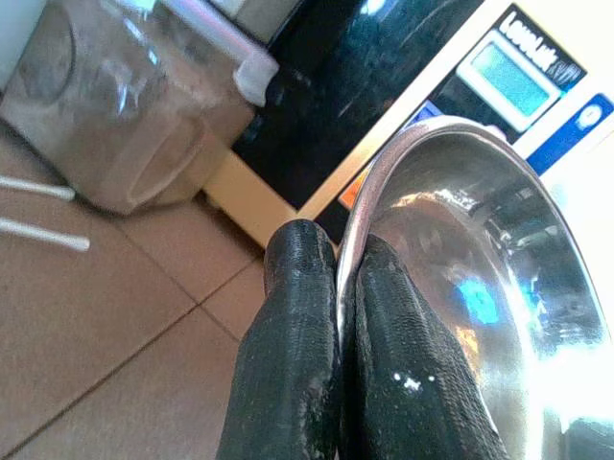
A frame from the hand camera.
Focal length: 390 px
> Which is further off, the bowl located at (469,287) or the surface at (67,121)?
The surface at (67,121)
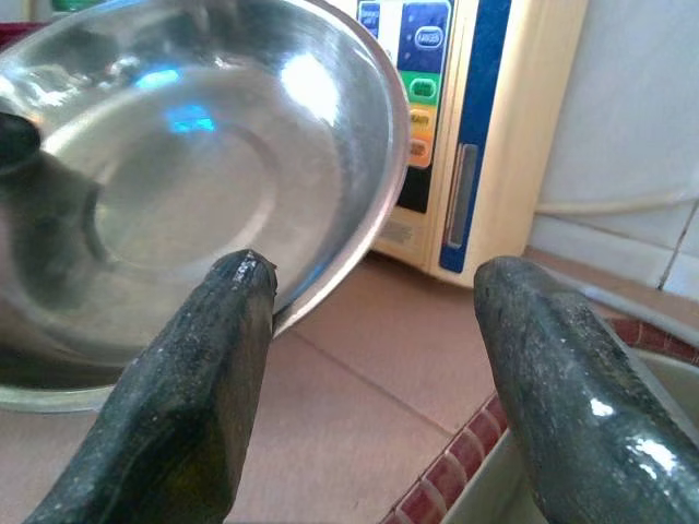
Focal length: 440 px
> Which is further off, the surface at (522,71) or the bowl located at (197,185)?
The surface at (522,71)
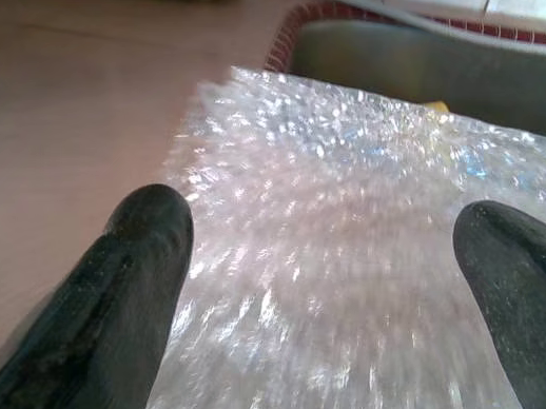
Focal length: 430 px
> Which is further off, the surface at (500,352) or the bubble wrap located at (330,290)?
The bubble wrap located at (330,290)
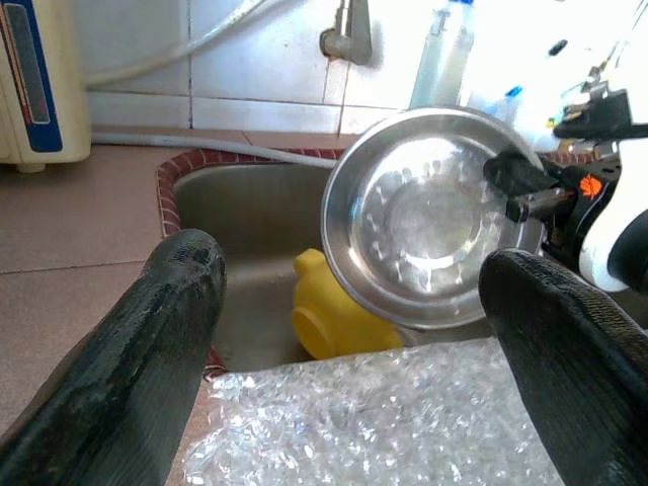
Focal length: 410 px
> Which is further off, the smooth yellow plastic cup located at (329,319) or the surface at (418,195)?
The smooth yellow plastic cup located at (329,319)
